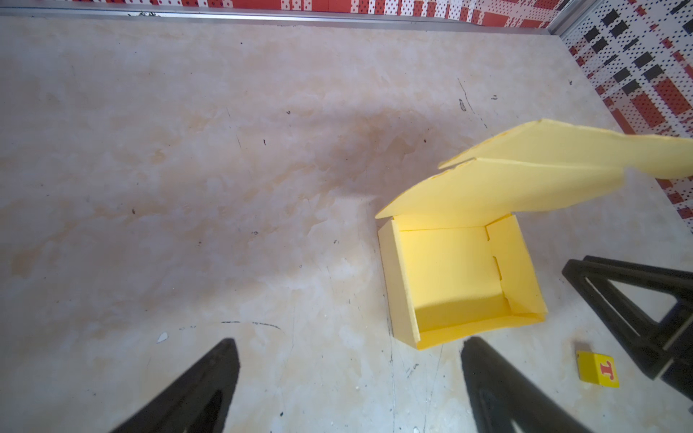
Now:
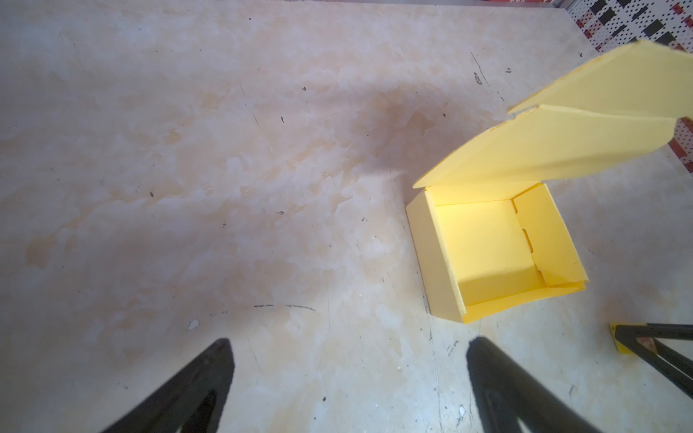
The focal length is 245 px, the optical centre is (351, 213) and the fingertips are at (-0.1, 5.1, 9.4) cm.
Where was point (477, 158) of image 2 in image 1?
[434, 194]
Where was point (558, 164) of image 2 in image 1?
[519, 200]
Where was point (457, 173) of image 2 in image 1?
[419, 205]
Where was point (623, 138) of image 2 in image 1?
[575, 181]
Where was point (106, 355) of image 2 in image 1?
[79, 363]
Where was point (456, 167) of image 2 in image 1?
[416, 201]
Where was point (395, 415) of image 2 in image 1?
out of view
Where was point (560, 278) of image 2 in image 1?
[523, 307]
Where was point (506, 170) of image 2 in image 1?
[468, 204]
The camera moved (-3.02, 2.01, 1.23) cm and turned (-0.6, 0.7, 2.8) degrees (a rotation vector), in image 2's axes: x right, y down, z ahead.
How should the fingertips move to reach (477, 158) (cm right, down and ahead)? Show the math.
Same point in image 1: (434, 194)
Lens distortion: small
Without the rotation = (434, 194) rotated by (0.6, -0.7, -2.8) degrees = (430, 188)
Disparity in x = 430 - 477 = -47 px
Pixels from centre = 430 - 351 = 79 px
Depth = (focal length * move right - pixels from centre * move ahead) / disparity = (245 * (-3.02) - 79 * 1.23) / (-47) = (-739.9 - 97.17) / (-47) = -837.07 / (-47) = 17.8 cm
Right of the camera ≈ 9.2 cm
Down from the camera ≈ -3.8 cm
From the fingertips = (right, down, depth) - fingertips = (9.2, -3.8, 17.8) - (-0.1, 5.1, 9.4) = (9.3, -8.9, 8.4) cm
Would closing now pinch that exact spot? no
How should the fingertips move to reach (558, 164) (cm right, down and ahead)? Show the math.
Same point in image 1: (519, 200)
Lens distortion: small
Without the rotation = (519, 200) rotated by (0.6, -0.7, -2.8) degrees = (514, 189)
Disparity in x = 514 - 558 = -44 px
Pixels from centre = 514 - 351 = 163 px
Depth = (focal length * move right - pixels from centre * move ahead) / disparity = (245 * (-3.02) - 163 * 1.23) / (-44) = (-739.9 - 200.49) / (-44) = -940.39 / (-44) = 21.4 cm
Right of the camera ≈ 18.1 cm
Down from the camera ≈ -4.0 cm
From the fingertips = (right, down, depth) - fingertips = (18.1, -4.0, 21.4) - (-0.1, 5.1, 9.4) = (18.2, -9.1, 12.0) cm
Would closing now pinch that exact spot? no
